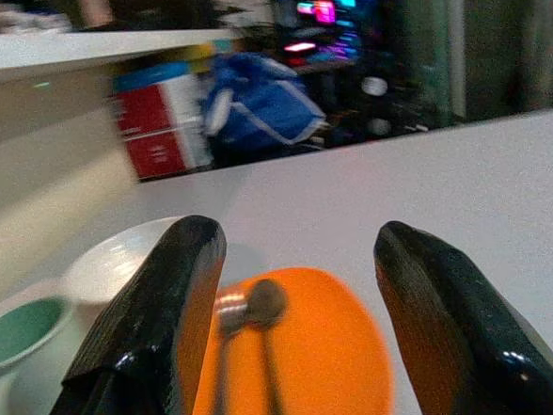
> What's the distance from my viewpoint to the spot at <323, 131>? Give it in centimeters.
~90.7 centimeters
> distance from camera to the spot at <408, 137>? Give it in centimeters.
~68.8 centimeters
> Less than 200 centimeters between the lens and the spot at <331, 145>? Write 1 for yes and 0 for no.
1
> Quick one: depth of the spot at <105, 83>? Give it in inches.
~31.8 inches
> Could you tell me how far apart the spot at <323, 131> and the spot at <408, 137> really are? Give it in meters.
~0.258 meters
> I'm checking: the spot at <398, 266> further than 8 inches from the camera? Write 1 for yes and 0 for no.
0
